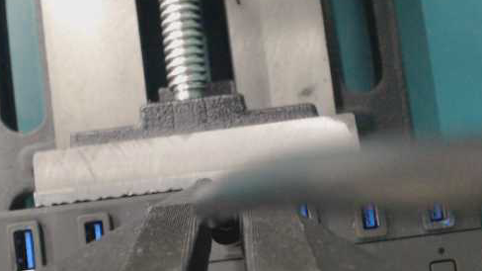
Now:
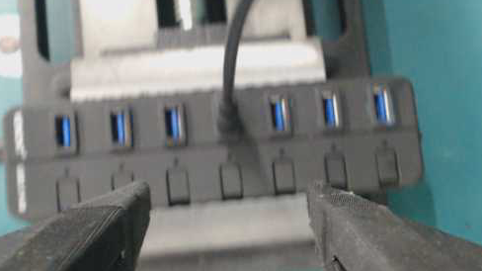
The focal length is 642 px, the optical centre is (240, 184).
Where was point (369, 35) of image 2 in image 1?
[411, 79]
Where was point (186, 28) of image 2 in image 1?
[181, 98]
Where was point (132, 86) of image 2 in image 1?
[113, 182]
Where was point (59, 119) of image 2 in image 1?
[20, 233]
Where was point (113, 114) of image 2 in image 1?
[88, 223]
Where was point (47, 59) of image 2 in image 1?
[13, 129]
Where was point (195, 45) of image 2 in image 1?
[192, 124]
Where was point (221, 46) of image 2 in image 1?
[227, 125]
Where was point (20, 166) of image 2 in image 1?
out of view
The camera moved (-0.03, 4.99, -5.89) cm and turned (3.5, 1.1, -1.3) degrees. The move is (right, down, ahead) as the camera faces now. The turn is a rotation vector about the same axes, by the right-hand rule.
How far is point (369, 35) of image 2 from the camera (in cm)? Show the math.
Match in image 1: (411, 79)
Lens distortion: small
Corrected for the turn = (411, 79) rotated by (-3.5, -1.1, 1.3) degrees = (398, 123)
Shift in y = 123 − 35 = 88 px
Pixels from centre = 123 − 184 = -61 px
Depth = (focal length × move down − pixels from centre × move ahead) / shift = (642 × 4.99 − (-61) × (-5.89)) / 88 = (3203.58 − 359.29) / 88 = 2844.29 / 88 = 32.3 cm
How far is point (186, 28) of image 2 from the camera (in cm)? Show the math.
Match in image 1: (181, 98)
Lens distortion: small
Corrected for the turn = (181, 98) rotated by (-3.5, -1.1, 1.3) degrees = (170, 136)
Shift in y = 136 − 28 = 108 px
Pixels from centre = 136 − 184 = -48 px
Depth = (focal length × move down − pixels from centre × move ahead) / shift = (642 × 4.99 − (-48) × (-5.89)) / 108 = (3203.58 − 282.72) / 108 = 2920.86 / 108 = 27.0 cm
